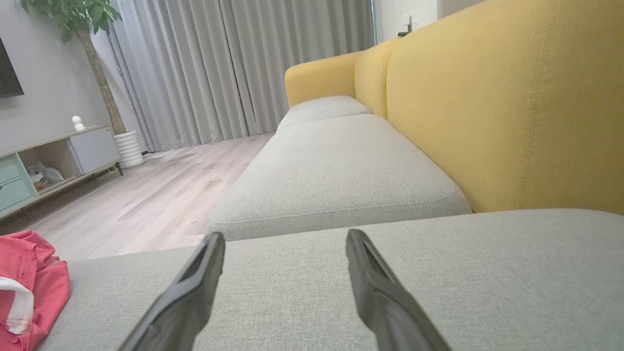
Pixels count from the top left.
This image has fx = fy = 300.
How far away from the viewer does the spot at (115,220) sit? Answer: In this image, the depth of the spot at (115,220) is roughly 167.3 cm.
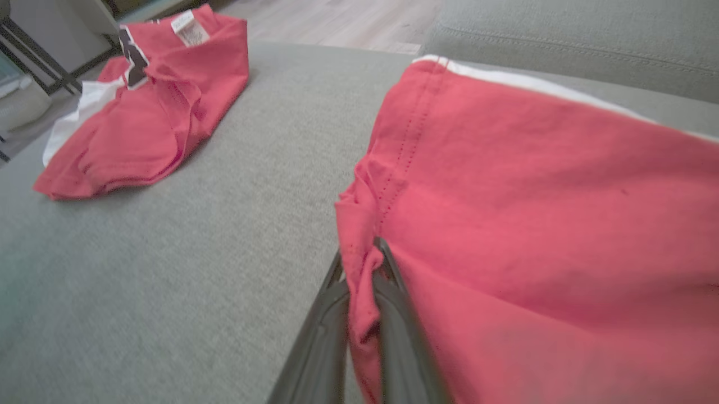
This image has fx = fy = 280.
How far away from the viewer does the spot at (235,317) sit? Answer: In this image, the depth of the spot at (235,317) is roughly 14.4 cm.
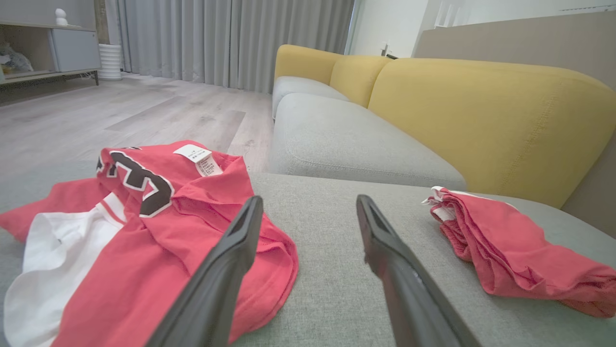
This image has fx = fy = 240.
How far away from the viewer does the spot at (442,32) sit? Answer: In this image, the depth of the spot at (442,32) is roughly 141.0 cm.
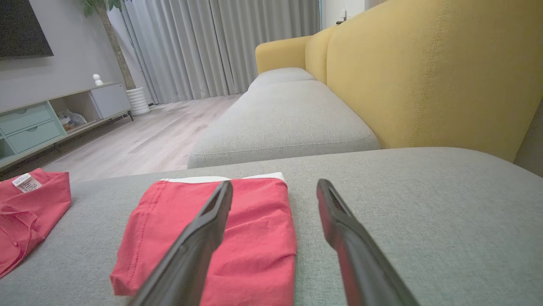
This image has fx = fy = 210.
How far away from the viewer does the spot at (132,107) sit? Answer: In this image, the depth of the spot at (132,107) is roughly 285.8 cm.
